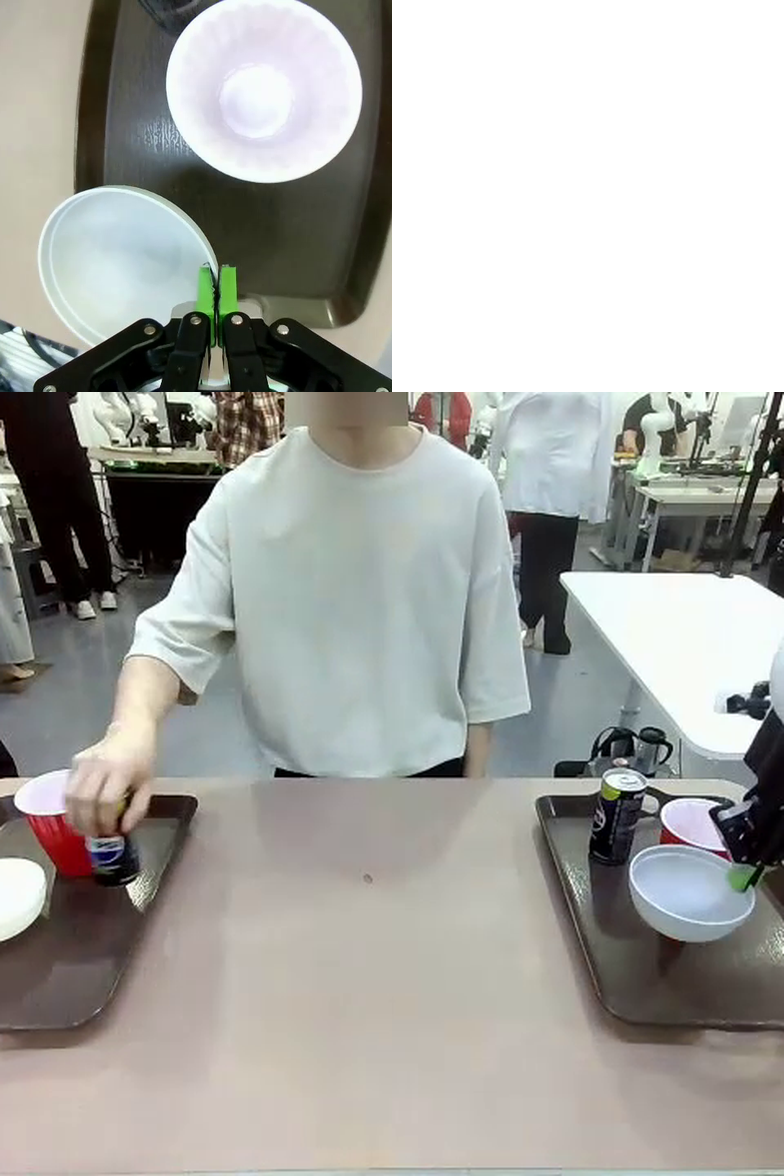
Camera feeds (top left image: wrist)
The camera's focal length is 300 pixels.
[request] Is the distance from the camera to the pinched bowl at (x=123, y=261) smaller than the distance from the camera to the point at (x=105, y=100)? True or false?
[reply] true
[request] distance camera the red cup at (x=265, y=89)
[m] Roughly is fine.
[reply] About 0.23 m.
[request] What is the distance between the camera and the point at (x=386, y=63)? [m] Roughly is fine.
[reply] It's about 0.21 m away.
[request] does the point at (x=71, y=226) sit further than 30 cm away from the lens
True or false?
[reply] false
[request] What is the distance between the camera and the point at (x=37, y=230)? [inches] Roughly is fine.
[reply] Looks like 12 in.
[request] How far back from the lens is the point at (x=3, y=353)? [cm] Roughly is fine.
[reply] The point at (x=3, y=353) sits about 59 cm away.
